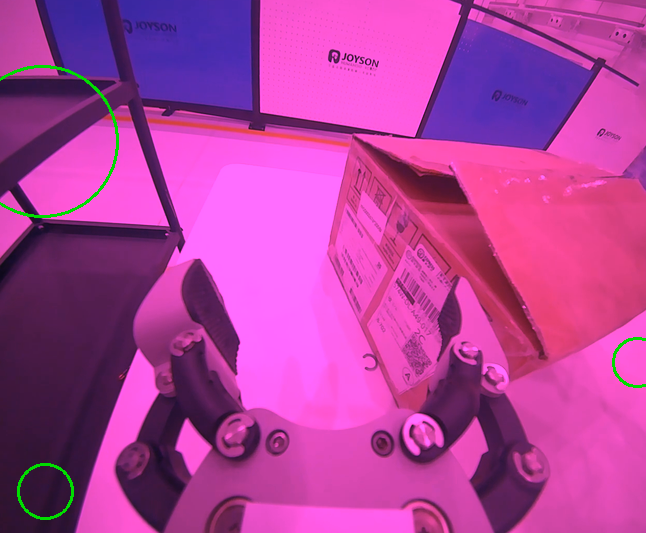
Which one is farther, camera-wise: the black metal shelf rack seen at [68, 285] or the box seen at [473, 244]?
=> the black metal shelf rack
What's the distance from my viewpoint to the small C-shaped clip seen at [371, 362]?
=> 264 millimetres
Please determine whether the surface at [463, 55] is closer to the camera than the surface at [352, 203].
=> nope
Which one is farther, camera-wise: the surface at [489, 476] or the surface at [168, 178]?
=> the surface at [168, 178]
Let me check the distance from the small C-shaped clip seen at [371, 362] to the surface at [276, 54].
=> 2341 millimetres
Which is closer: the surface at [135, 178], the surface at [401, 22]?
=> the surface at [135, 178]
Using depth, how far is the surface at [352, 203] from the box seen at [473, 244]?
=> 134 millimetres
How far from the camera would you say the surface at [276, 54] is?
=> 1822 millimetres
